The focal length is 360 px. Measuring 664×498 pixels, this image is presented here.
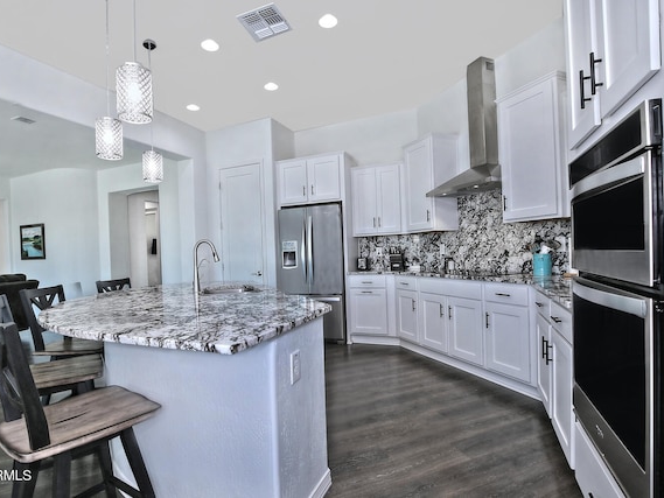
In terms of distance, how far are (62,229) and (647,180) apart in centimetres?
803

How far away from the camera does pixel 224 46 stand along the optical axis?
3.13 m

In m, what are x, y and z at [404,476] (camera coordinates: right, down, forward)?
(0.36, 1.16, 1.86)

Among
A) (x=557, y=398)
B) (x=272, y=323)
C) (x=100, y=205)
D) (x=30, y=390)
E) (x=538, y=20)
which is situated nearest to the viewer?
(x=30, y=390)

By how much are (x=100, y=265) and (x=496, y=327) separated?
6.34 m

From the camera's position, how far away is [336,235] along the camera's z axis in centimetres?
455

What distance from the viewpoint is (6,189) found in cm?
687

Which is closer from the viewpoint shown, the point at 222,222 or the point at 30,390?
the point at 30,390

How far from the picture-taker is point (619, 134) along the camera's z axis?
3.25 ft

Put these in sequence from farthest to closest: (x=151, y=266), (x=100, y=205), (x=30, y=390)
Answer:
(x=151, y=266), (x=100, y=205), (x=30, y=390)

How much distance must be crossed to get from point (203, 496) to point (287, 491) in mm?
329

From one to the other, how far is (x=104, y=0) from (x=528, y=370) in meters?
4.03

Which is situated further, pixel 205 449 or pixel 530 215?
pixel 530 215

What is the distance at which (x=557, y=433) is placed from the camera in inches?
82.1

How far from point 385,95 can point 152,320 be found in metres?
3.82

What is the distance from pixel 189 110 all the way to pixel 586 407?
4692mm

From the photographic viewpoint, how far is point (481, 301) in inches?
124

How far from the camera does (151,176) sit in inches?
118

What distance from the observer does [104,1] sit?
96.9 inches

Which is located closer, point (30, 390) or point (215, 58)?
point (30, 390)

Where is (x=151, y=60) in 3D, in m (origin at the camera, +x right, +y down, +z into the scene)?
(-1.66, -1.73, 3.26)

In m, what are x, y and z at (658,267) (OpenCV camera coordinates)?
(0.73, 0.04, 0.84)

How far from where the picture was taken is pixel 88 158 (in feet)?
17.2
